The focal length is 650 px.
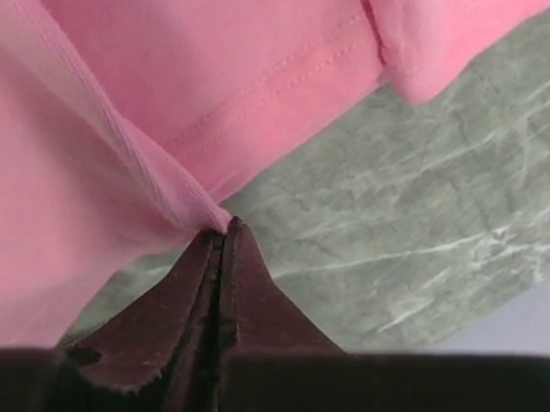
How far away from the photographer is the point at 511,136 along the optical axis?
25.2 centimetres

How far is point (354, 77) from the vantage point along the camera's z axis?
17.9 cm

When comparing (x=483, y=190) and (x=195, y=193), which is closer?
(x=195, y=193)

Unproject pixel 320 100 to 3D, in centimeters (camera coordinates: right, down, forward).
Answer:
(1.3, -3.0, 18.0)

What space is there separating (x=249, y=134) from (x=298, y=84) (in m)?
0.020

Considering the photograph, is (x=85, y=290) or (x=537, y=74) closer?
(x=85, y=290)

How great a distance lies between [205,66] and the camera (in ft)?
0.532

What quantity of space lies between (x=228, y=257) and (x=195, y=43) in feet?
0.207

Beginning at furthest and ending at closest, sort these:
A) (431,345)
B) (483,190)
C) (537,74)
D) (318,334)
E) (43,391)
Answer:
(431,345), (483,190), (537,74), (318,334), (43,391)

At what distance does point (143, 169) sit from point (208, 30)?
40 mm

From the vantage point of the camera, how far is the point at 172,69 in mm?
158

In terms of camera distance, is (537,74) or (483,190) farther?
(483,190)

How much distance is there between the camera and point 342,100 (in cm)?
18.3

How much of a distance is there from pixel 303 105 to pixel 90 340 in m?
0.112

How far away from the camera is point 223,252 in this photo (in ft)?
0.402

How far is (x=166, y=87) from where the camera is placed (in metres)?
0.161

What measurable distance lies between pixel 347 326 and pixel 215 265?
0.671 feet

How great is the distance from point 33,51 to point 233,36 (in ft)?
0.171

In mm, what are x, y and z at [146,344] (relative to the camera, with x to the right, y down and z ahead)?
(-16, 17, 80)

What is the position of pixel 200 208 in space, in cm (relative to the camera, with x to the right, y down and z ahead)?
(-1.7, 0.0, 15.0)

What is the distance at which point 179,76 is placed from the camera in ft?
0.527

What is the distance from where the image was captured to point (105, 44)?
145 millimetres

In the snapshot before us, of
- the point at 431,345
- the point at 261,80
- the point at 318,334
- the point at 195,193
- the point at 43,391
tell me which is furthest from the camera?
the point at 431,345
